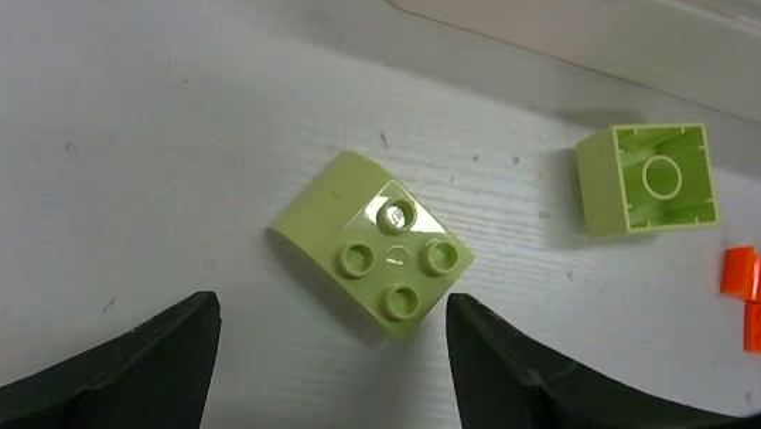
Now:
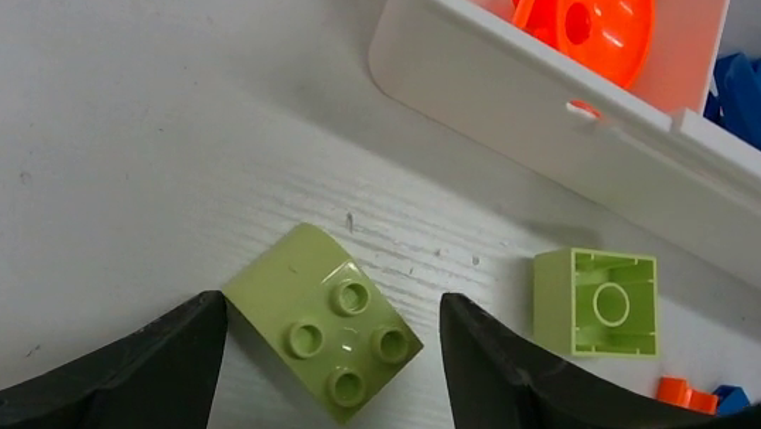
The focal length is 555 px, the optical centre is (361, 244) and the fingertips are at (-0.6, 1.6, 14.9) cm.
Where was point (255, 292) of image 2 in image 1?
[303, 221]
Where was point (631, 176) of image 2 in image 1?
[665, 39]
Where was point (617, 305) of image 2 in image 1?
[668, 177]
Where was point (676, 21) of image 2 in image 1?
out of view
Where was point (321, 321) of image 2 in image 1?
[370, 241]
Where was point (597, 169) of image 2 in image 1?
[628, 40]
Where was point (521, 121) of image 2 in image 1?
[539, 3]
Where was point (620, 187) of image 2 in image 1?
[655, 56]
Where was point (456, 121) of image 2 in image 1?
[473, 20]
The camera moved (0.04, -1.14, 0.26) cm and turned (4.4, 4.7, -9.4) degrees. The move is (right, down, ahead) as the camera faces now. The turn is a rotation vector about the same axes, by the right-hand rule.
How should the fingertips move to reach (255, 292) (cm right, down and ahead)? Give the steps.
Same point in image 1: (303, 221)
Lens distortion: small
With the camera's turn undone = (303, 221) rotated by (-4.4, -4.7, 9.4) degrees = (258, 250)
Shift in y = 250 - 292 = -42 px
Pixels from centre = 250 - 244 = 6 px
Depth = (focal length * move down - pixels from centre * move ahead) / shift = (555 * (-1.14) - 6 * 0.26) / (-42) = (-632.7 - 1.56) / (-42) = -634.26 / (-42) = 15.1 cm
Right of the camera = (x - centre x) * depth / focal length = (255 - 361) * 15.1 / 555 = -2.9 cm
Down from the camera = (y - centre y) * depth / focal length = (292 - 244) * 15.1 / 555 = 1.3 cm
From the fingertips = (right, down, depth) - fingertips = (-2.9, 1.3, 15.1) - (-0.6, 1.6, 14.9) = (-2.3, -0.3, 0.2) cm
Would closing now pinch that exact spot? maybe
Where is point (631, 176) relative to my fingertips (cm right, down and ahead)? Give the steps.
Same point in image 1: (665, 39)
Lens distortion: small
With the camera's turn undone = (665, 39) rotated by (-4.4, -4.7, 9.4) degrees = (627, 138)
Shift in y = 138 - 176 = -38 px
Pixels from centre = 138 - 244 = -106 px
Depth = (focal length * move down - pixels from centre * move ahead) / shift = (555 * (-1.14) - (-106) * 0.26) / (-38) = (-632.7 - (-27.56)) / (-38) = -605.14 / (-38) = 15.9 cm
Right of the camera = (x - centre x) * depth / focal length = (631 - 361) * 15.9 / 555 = 7.7 cm
Down from the camera = (y - centre y) * depth / focal length = (176 - 244) * 15.9 / 555 = -1.9 cm
From the fingertips = (right, down, depth) - fingertips = (7.7, -1.9, 15.9) - (-0.6, 1.6, 14.9) = (8.3, -3.5, 1.0) cm
Would closing now pinch that exact spot? no
